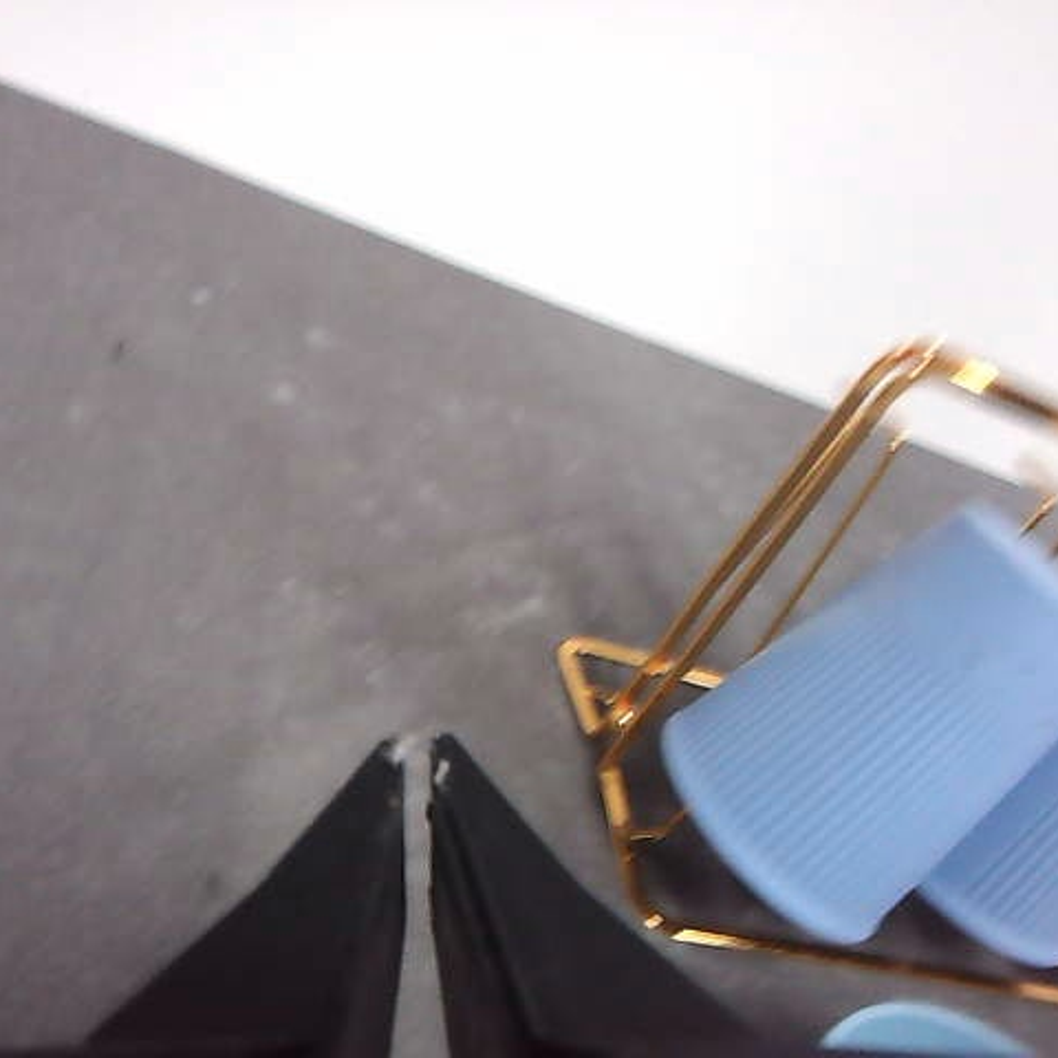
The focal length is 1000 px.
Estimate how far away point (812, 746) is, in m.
0.277
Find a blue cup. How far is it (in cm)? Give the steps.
Location: (849, 754)
Edges: (732, 866), (1038, 549)
Apparent span = √((1038 - 732)² + (866 - 549)²) = 441 px
Physical span ≈ 11.8 cm
Depth = focal length × physical span / apparent span = 1000 × 11.8 / 441 = 26.8 cm
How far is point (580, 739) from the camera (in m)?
0.376
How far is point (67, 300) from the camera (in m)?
0.469
